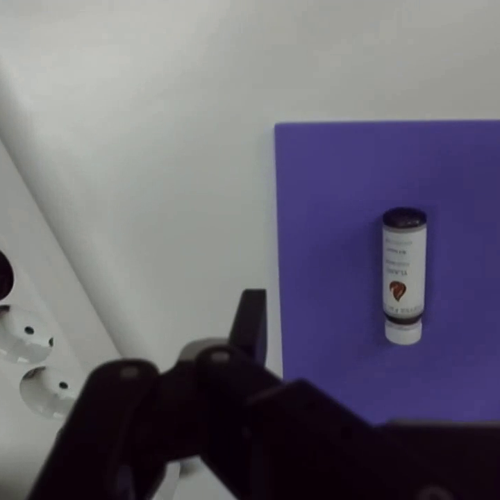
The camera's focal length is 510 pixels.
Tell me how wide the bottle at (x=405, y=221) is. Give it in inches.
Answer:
Just about 1 in.
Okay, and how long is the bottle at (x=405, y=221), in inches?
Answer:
I'd say 3 in.
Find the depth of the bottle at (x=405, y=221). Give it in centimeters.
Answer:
The camera is 27 cm from the bottle at (x=405, y=221).
